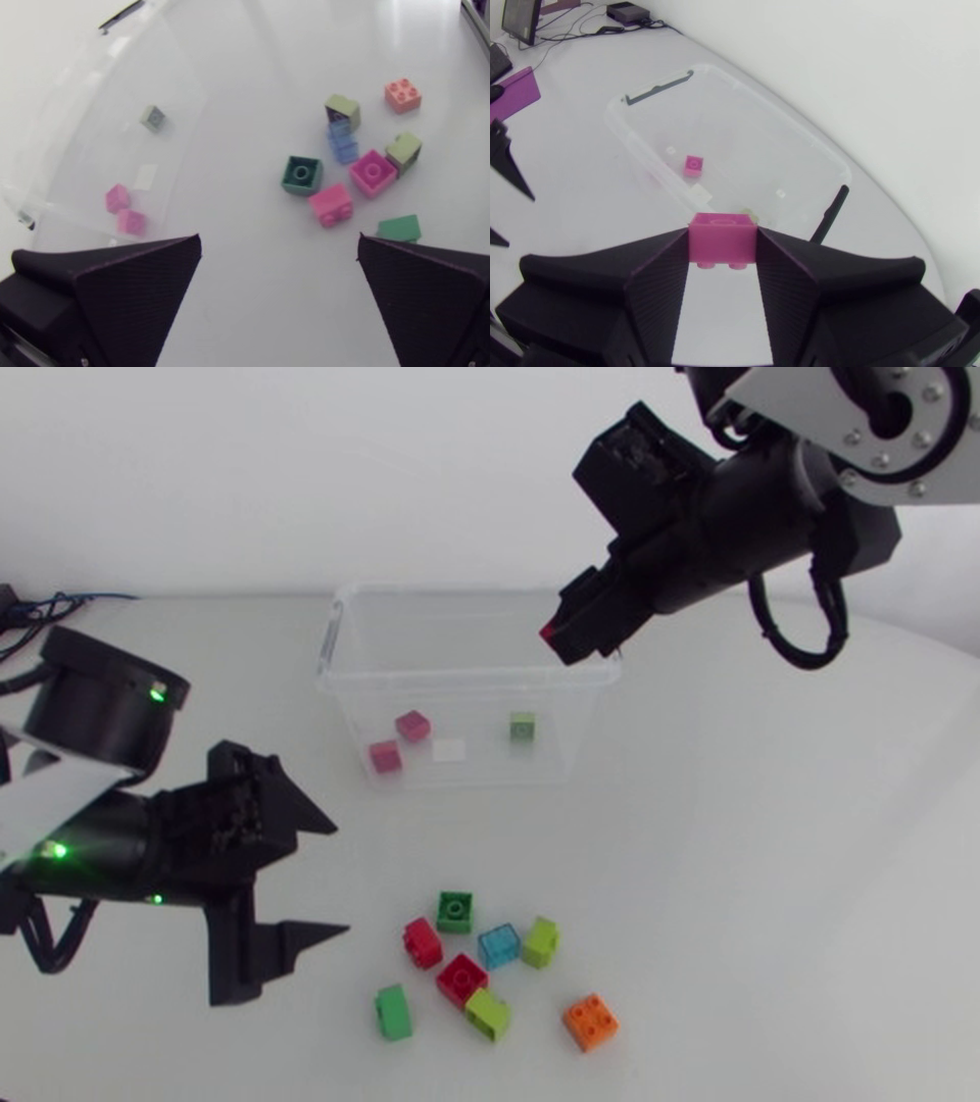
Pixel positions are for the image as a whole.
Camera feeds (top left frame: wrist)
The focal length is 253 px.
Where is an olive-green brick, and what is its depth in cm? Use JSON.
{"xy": [344, 112], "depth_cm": 23.7}
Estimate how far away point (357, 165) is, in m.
0.218
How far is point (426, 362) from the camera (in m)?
0.048
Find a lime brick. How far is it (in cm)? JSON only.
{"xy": [404, 150], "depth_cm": 20.0}
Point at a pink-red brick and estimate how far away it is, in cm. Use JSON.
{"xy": [330, 203], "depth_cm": 20.1}
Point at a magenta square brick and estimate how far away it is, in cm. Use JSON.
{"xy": [372, 172], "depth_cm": 21.8}
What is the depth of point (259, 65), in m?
0.359
